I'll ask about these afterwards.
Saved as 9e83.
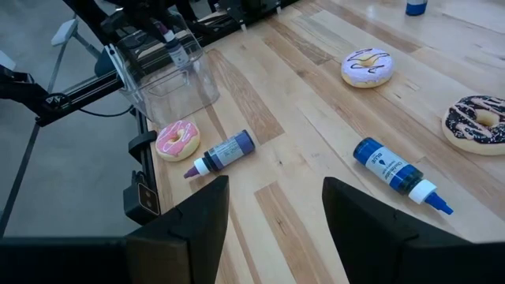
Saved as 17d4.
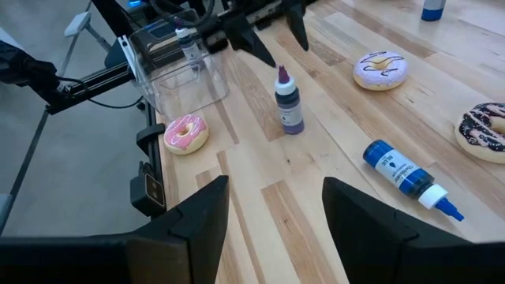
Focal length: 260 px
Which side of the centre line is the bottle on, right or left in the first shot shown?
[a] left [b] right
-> [b]
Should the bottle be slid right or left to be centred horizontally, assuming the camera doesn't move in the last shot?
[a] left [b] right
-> [a]
